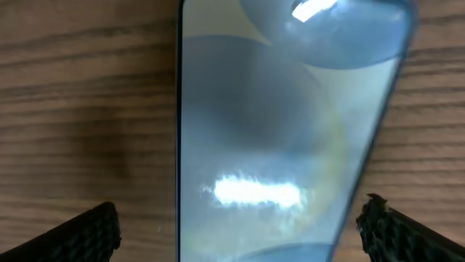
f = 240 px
What is the lateral distance, with direction, from the gripper tips to the phone at [289, 62]?
2.2 cm right, approximately.

By how much should the gripper move forward to bring its tips level with the phone at [289, 62]?
1.9 cm.

